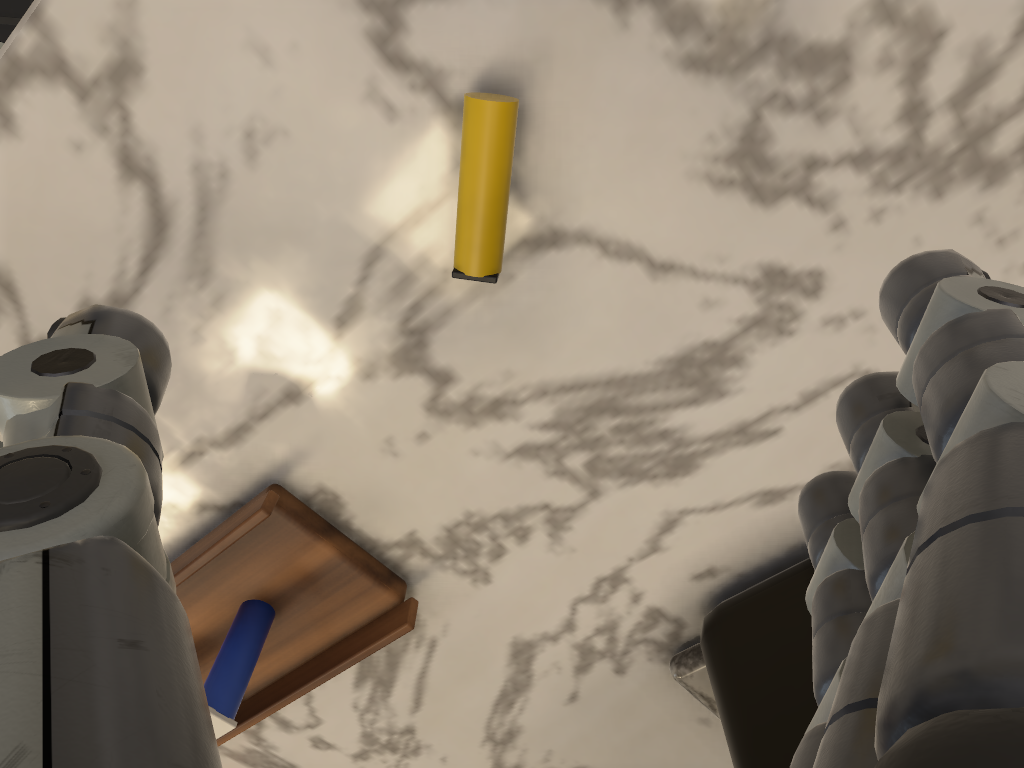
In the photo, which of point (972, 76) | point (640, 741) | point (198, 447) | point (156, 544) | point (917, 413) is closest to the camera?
point (156, 544)

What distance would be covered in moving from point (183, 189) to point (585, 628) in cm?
41.1

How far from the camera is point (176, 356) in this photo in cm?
39.8

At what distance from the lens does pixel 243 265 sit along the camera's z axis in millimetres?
368

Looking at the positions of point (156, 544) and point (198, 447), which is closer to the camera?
point (156, 544)

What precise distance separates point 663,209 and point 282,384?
0.247 meters

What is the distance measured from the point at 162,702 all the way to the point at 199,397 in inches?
14.78

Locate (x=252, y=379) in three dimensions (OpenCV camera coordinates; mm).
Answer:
(-160, -3, 405)

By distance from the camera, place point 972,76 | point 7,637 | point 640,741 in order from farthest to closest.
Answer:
1. point 640,741
2. point 972,76
3. point 7,637

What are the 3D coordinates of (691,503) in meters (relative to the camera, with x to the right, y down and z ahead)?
(0.123, 0.082, 0.451)

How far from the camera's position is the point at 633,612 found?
1.664 feet

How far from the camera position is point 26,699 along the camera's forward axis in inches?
2.61

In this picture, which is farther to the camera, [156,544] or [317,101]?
[317,101]

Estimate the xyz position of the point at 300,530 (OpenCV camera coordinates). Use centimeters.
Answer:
(-14.2, 9.8, 44.2)

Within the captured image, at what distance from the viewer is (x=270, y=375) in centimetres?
40.4

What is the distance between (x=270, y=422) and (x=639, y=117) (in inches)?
11.20

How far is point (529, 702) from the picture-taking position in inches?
22.30

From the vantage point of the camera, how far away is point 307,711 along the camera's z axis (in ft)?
1.892

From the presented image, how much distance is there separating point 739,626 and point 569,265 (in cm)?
27.7

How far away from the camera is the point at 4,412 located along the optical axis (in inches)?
4.64

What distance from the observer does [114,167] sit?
34.1 centimetres

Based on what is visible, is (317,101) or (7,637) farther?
(317,101)

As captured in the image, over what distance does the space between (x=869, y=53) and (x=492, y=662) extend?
484 mm
